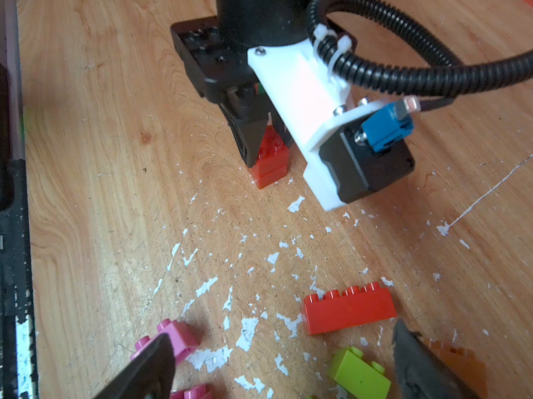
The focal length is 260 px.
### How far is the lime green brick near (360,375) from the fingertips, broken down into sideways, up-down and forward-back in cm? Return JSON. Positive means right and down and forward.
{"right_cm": 4.9, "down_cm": 8.4, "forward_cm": 4.1}

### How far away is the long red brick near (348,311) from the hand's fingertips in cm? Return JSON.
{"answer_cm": 10.5}

